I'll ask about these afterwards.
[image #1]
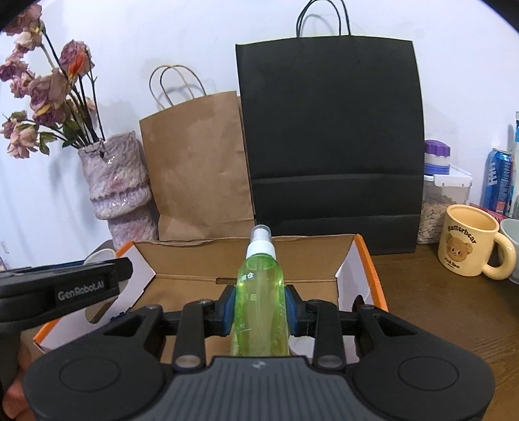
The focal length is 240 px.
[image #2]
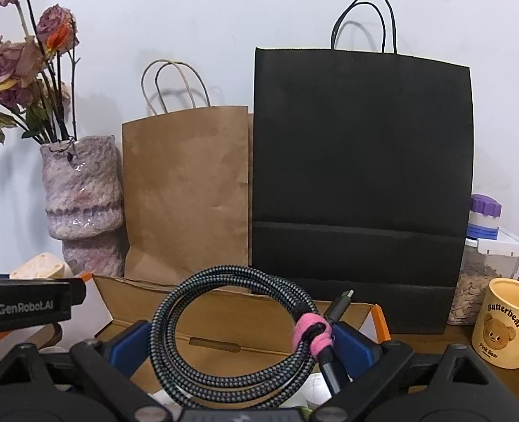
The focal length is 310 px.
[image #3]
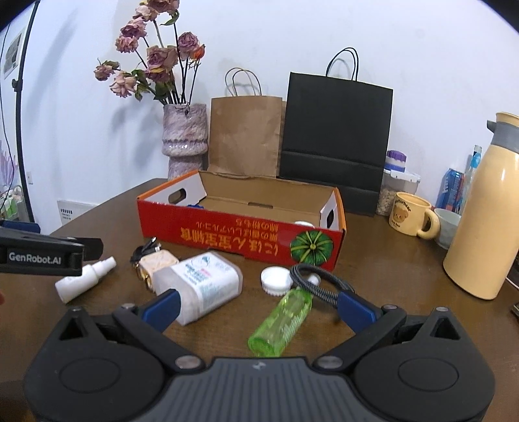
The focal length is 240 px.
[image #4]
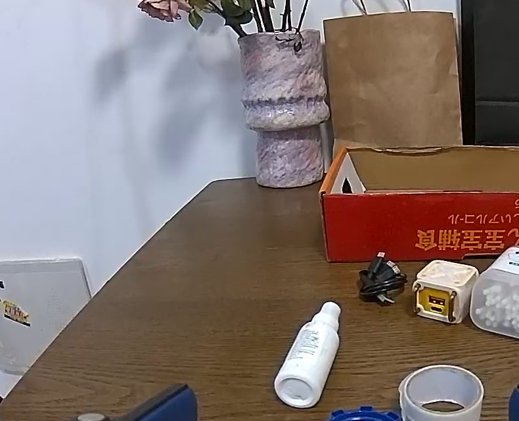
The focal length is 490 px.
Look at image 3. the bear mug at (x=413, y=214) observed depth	46.3cm
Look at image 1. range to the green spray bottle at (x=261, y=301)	11.7cm
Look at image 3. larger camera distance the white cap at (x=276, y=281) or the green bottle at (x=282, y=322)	The white cap
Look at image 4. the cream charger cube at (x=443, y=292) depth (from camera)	34.2cm
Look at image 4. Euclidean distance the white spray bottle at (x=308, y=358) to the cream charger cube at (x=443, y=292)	12.5cm
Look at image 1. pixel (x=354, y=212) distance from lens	33.0cm
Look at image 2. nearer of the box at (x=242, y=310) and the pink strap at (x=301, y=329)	The pink strap
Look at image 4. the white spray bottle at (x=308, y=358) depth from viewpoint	28.6cm
